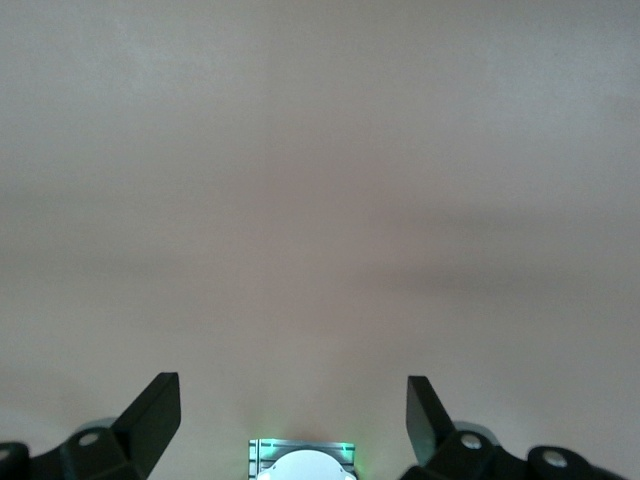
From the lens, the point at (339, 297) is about 612 mm away.
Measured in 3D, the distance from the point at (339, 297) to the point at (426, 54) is 369 mm.
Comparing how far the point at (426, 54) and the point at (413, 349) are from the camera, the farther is the point at (413, 349).
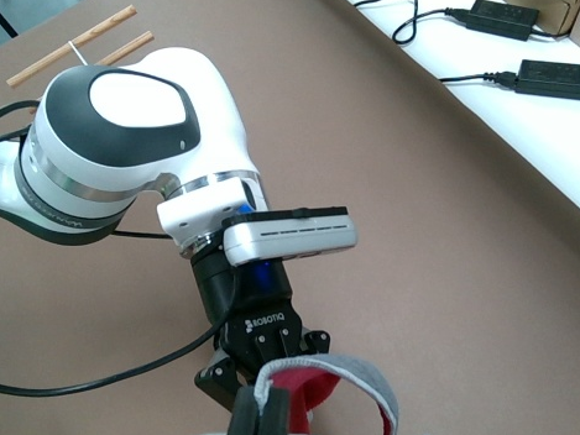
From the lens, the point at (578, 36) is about 782 mm away.
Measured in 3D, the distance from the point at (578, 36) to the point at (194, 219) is 738 mm.
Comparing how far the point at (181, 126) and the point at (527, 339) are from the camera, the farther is the point at (527, 339).
